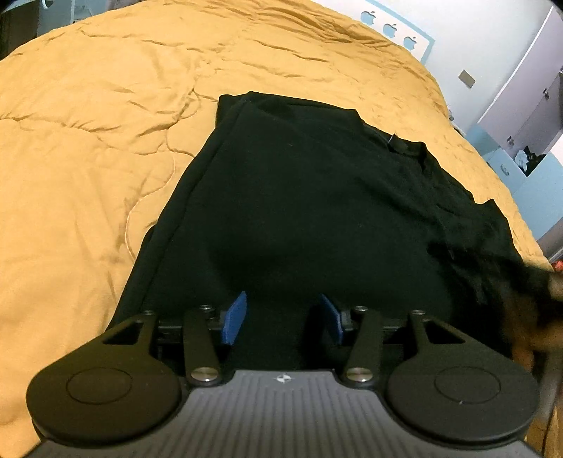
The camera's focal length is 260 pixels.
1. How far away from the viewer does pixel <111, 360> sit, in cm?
5.8 centimeters
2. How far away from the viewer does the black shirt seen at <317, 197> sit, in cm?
19.5 centimeters
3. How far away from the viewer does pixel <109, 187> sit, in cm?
16.3 centimeters
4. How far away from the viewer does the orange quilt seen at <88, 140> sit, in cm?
17.5 centimeters
